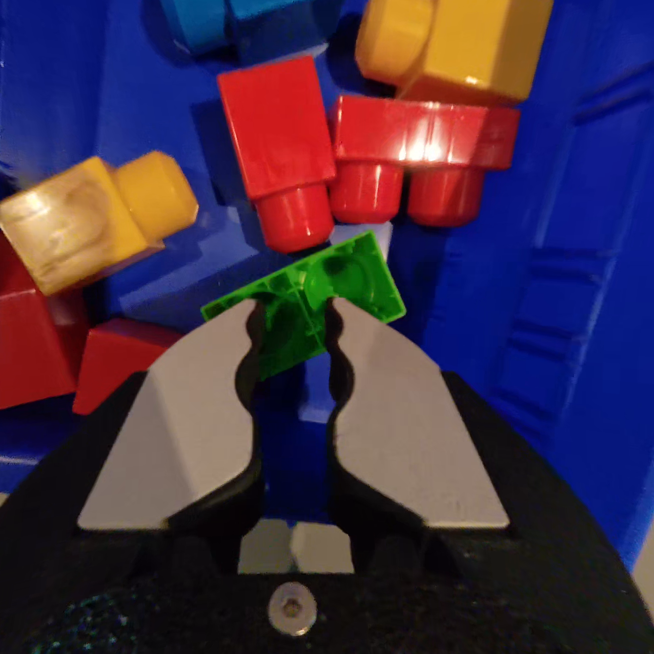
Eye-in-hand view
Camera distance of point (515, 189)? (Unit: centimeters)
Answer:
15 centimeters.
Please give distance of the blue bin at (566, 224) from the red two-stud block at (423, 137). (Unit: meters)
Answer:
0.05 meters.
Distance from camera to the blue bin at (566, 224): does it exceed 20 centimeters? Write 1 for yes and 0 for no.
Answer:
0
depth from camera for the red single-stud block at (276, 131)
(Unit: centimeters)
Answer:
13 centimeters.
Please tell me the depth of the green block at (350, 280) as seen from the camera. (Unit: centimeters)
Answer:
14 centimeters.
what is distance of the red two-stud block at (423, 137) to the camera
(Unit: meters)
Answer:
0.14 meters.
